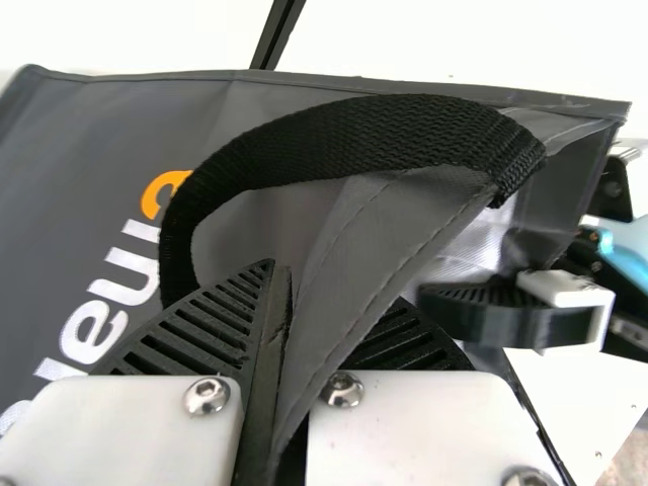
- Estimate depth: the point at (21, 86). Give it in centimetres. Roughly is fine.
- Approximately 37 centimetres.
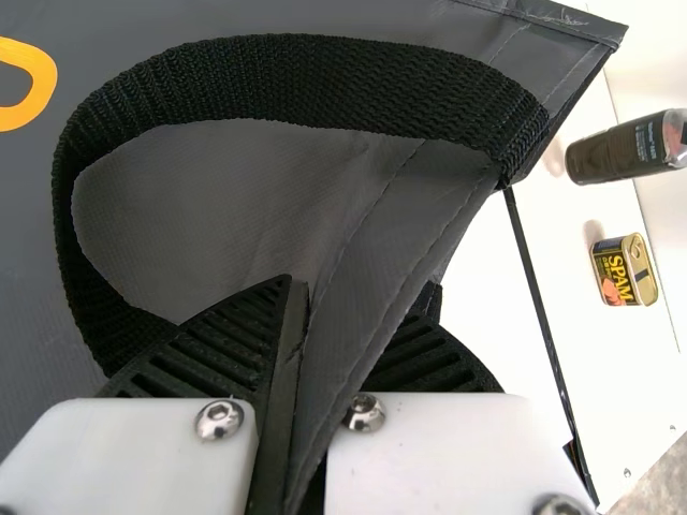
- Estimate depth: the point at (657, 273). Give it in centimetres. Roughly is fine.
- Approximately 66 centimetres.
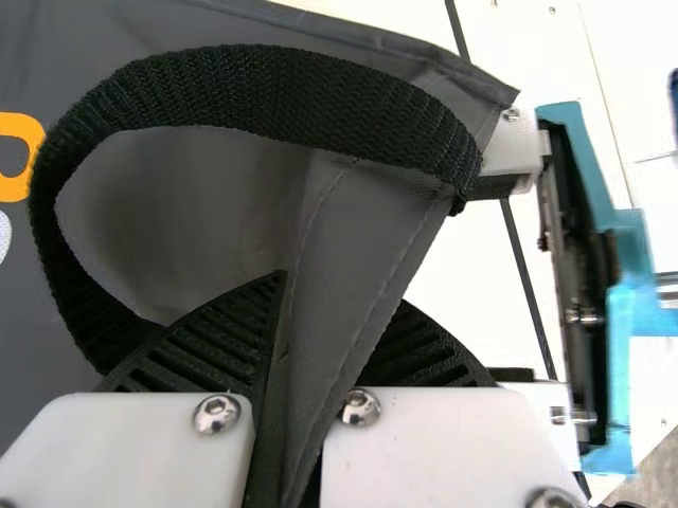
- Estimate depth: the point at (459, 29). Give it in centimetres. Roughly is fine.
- Approximately 51 centimetres.
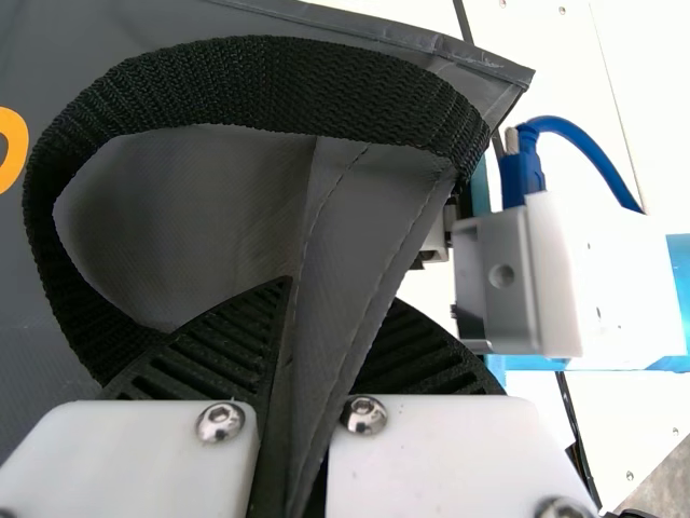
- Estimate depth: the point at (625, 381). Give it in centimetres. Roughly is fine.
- Approximately 58 centimetres.
